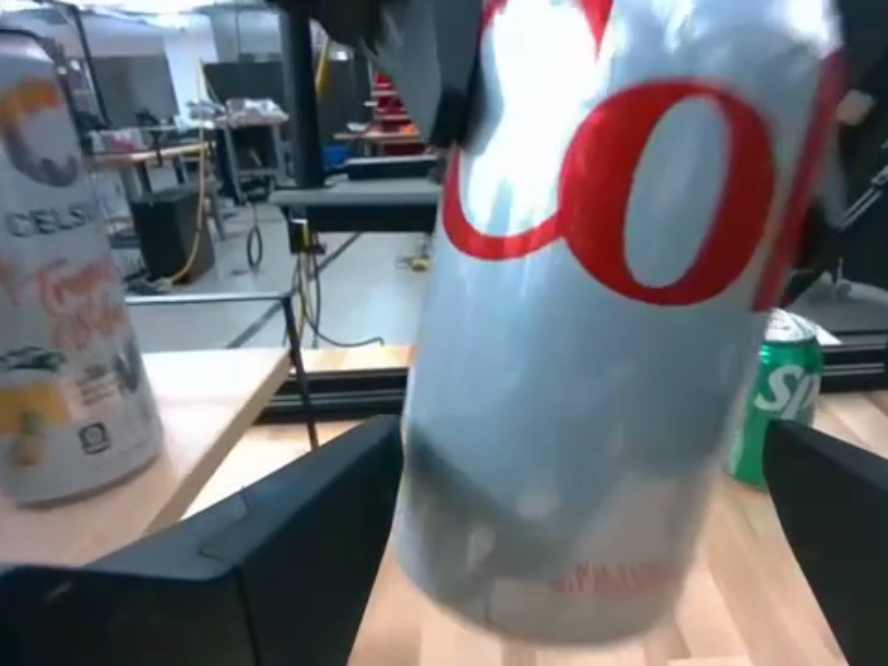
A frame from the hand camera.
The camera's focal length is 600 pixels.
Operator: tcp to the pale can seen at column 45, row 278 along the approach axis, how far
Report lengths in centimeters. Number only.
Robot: 8.6
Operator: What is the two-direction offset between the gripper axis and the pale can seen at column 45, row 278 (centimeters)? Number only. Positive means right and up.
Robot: -16.5, 0.9
